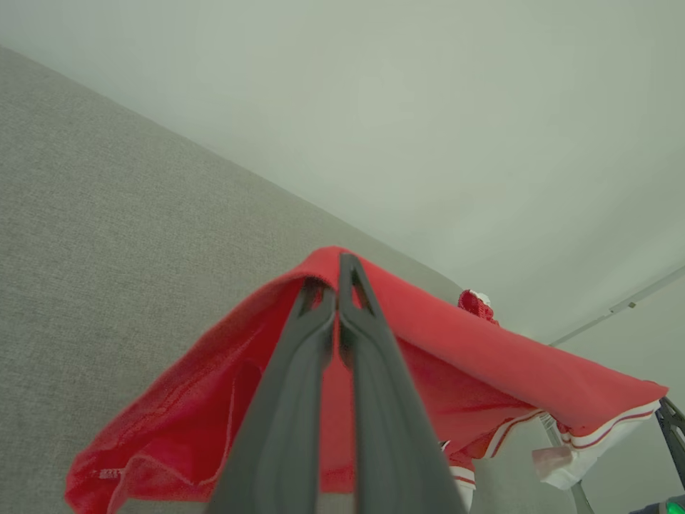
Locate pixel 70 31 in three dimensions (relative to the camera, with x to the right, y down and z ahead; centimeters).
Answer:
(-36.7, -30.6, 42.5)

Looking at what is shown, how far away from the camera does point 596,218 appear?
3.119 ft

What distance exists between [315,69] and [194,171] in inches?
11.28

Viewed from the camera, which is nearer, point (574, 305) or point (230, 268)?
point (230, 268)

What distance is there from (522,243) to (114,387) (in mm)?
1009

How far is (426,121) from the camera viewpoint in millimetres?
656

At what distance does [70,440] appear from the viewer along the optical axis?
0.180 m

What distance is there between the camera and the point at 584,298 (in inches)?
49.86

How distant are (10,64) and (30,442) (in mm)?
356

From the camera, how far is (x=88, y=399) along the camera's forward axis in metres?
0.195

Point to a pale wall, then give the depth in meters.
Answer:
[437, 107], 0.639 meters

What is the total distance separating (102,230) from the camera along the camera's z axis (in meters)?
0.260

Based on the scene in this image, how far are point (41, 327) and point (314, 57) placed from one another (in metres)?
0.508

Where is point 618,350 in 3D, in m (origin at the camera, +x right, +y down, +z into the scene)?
(0.983, 0.332, 1.268)

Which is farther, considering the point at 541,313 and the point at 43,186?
the point at 541,313

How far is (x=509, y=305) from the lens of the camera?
1.223 meters

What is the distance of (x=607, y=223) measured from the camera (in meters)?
0.973

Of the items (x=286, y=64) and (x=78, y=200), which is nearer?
(x=78, y=200)

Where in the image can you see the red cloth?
(473,357)
